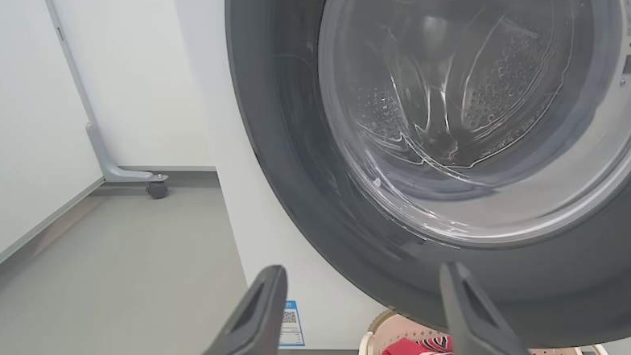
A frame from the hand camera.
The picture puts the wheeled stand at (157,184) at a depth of 106 centimeters.
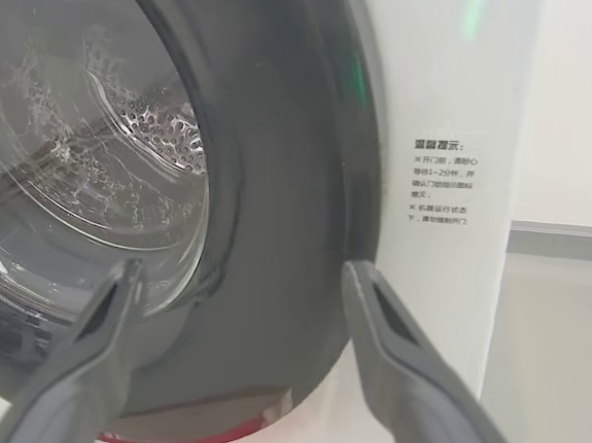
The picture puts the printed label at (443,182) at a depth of 24 centimeters.
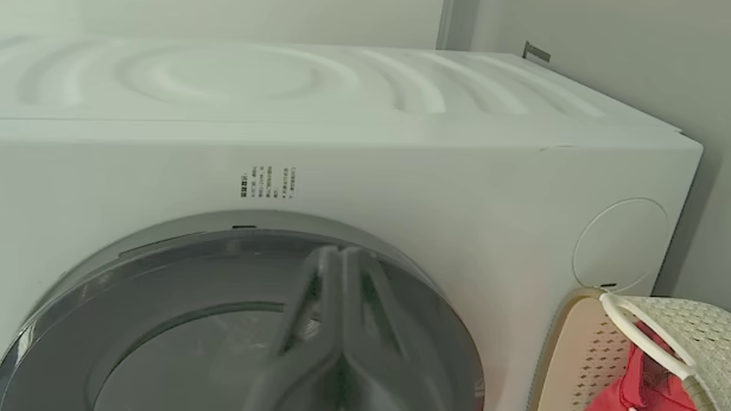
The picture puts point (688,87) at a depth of 55 centimeters.
